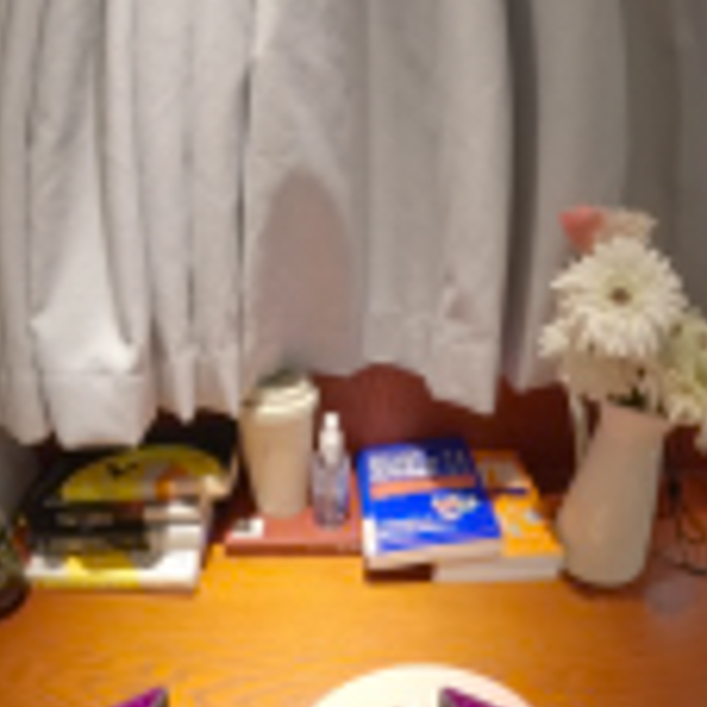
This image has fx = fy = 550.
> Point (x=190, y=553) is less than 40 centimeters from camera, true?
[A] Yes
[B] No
[B]
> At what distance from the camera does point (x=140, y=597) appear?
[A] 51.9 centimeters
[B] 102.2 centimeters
[A]
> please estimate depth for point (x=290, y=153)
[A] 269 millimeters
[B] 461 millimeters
[B]
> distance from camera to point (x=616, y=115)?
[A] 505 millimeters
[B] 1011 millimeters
[A]
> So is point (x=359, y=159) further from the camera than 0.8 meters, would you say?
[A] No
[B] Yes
[A]
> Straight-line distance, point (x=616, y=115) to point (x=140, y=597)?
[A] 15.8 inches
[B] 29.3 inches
[B]
